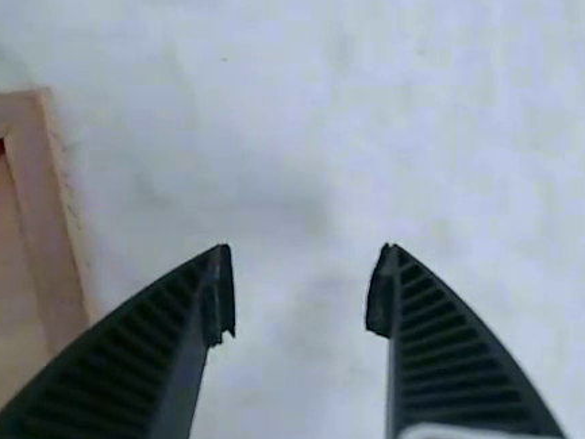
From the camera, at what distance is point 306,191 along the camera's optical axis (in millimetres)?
140

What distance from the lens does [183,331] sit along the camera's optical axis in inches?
4.11

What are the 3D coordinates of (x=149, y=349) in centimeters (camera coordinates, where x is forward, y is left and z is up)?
(9.9, 2.3, -2.1)

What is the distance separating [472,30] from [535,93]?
0.020 m

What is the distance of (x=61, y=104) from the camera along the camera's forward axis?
0.450 ft

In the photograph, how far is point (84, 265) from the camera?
0.474ft

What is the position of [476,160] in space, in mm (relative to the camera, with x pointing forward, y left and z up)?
(138, -41, 13)

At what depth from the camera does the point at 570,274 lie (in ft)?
0.471

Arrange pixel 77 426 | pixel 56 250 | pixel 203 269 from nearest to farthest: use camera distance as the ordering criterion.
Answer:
pixel 77 426
pixel 203 269
pixel 56 250

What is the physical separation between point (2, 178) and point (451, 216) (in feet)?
0.343

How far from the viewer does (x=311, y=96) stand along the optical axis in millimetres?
135

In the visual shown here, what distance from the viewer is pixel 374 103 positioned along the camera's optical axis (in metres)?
0.135

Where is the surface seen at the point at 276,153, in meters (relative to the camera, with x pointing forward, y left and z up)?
(0.139, 0.004, 0.015)

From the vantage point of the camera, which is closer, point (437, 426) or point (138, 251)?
point (437, 426)

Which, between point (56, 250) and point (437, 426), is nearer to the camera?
point (437, 426)

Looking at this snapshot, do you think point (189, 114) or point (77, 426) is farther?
point (189, 114)

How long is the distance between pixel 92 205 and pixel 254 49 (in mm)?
53

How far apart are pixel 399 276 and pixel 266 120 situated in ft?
0.151

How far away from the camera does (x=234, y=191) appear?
0.141 meters

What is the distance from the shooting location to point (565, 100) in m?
0.134

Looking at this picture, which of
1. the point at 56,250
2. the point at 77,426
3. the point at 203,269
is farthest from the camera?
the point at 56,250

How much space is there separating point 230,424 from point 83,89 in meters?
0.089

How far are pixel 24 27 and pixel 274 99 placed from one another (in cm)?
5.8
